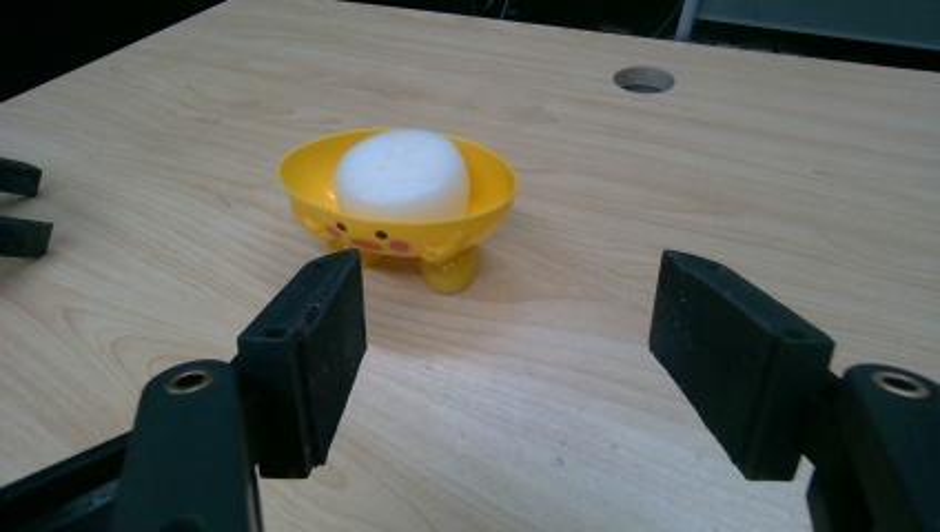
Input: Is the white ball too wide for the jaws at an opening of 12 cm?
Output: no
Input: Using the wrist camera's axes, express the position of the white ball seen at (402, 182) relative to the shallow yellow dish seen at (440, 240) as left/right, up/down and forward/back distances.
Output: 1.7 cm to the left; 2.7 cm up; 0.1 cm forward
